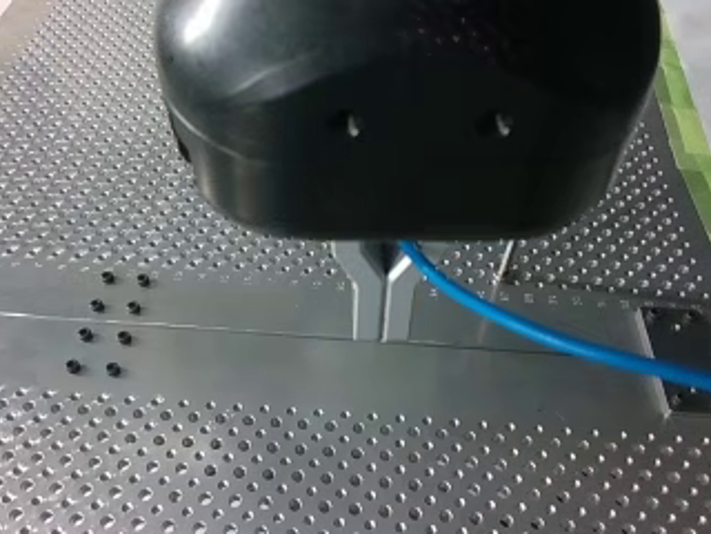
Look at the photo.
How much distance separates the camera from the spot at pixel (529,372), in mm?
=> 525 millimetres, roughly.
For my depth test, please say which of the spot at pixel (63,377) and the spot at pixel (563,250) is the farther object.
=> the spot at pixel (563,250)
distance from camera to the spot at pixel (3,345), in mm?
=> 518 millimetres.
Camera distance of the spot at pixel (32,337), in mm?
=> The camera is 524 millimetres from the spot at pixel (32,337).
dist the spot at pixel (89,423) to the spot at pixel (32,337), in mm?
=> Just about 97 millimetres.
